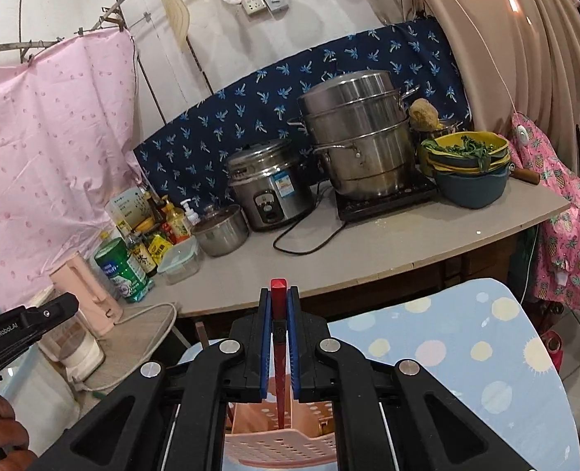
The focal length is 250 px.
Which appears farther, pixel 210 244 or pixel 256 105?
pixel 256 105

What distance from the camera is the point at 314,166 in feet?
3.25

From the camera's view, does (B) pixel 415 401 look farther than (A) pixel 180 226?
No

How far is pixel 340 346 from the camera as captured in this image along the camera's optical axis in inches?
2.94

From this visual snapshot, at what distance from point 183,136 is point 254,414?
3.463 feet

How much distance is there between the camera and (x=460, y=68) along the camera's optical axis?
59.8cm

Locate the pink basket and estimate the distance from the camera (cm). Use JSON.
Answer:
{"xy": [278, 444], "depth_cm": 18.7}

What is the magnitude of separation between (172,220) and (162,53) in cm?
82.6

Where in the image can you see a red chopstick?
[278, 327]

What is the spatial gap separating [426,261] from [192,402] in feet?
1.63

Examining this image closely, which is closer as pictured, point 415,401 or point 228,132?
point 415,401

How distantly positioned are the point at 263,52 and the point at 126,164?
0.79 metres

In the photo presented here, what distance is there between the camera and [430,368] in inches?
11.20

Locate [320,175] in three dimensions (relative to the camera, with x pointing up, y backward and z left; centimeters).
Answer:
(24.4, -101.4, -12.5)

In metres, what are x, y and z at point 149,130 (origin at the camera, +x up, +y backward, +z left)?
(0.529, -1.066, 0.701)

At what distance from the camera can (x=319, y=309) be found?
0.57 metres

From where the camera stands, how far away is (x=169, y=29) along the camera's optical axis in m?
0.81

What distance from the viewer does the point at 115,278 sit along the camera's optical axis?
0.69 metres

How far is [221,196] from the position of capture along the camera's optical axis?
1142mm
